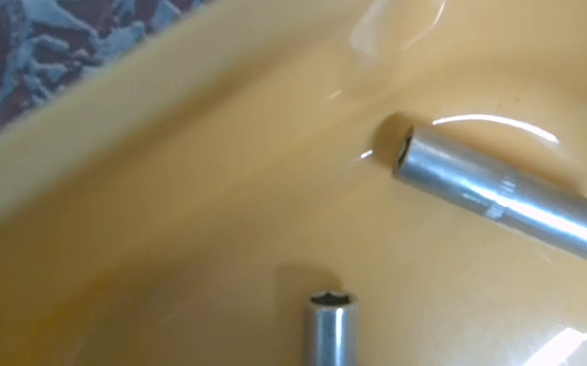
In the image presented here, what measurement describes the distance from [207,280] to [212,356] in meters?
0.016

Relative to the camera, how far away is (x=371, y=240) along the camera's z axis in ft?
0.305

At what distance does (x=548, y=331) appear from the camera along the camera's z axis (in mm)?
92

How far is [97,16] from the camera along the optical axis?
102mm

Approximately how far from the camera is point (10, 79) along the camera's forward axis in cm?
10.5

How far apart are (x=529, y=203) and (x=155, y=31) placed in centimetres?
9.0

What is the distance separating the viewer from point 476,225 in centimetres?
9.1

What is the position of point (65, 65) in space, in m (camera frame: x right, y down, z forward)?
(-0.053, -0.026, 0.103)

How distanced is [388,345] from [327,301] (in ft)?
0.062

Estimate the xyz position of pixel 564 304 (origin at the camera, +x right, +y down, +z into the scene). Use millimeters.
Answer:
(62, 26, 91)

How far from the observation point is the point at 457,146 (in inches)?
3.22

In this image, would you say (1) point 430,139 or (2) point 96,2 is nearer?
(1) point 430,139

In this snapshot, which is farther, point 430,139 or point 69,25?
point 69,25

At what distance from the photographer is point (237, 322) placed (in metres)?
0.096

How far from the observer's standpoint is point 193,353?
97 mm

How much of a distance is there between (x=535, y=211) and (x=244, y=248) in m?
0.061
